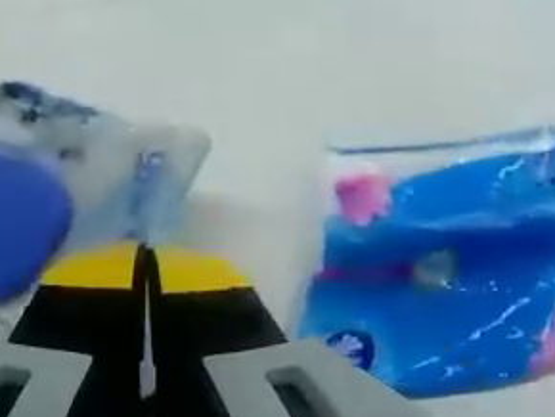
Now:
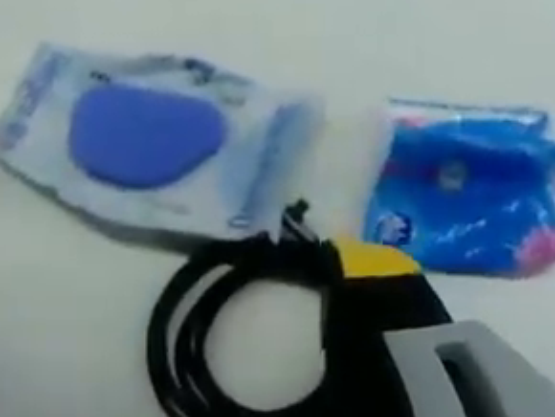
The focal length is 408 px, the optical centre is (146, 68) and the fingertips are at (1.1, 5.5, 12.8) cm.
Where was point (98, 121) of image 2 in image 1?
out of view
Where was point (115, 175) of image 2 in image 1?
out of view
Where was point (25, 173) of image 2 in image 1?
out of view
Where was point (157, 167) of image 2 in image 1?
[3, 271]
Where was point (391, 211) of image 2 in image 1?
[340, 327]
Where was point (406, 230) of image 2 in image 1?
[365, 353]
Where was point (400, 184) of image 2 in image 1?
[353, 285]
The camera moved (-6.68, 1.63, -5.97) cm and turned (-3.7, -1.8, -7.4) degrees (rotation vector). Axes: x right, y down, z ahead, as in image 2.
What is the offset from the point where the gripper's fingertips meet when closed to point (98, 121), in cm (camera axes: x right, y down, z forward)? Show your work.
Match in image 1: out of view, so can't triangulate
Depth by eye ≈ 26.9 cm
Right of the camera = (x − centre x) × depth ÷ focal length = (98 − 146) × 26.9 ÷ 408 = -3.2 cm
Down from the camera = (y − centre y) × depth ÷ focal length = (121 − 68) × 26.9 ÷ 408 = 3.5 cm
Offset = (right, down, depth) − fingertips = (-3.2, 3.5, 26.9) − (1.1, 5.5, 12.8) = (-4.3, -2.0, 14.1) cm
Between the fingers? no
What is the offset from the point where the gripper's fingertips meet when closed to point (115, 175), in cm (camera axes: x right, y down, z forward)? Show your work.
Match in image 1: out of view, so can't triangulate
Depth by eye ≈ 23.4 cm
Right of the camera ≈ -1.8 cm
Down from the camera ≈ 6.3 cm
Offset = (right, down, depth) − fingertips = (-1.8, 6.3, 23.4) − (1.1, 5.5, 12.8) = (-2.9, 0.8, 10.6) cm
Between the fingers? no
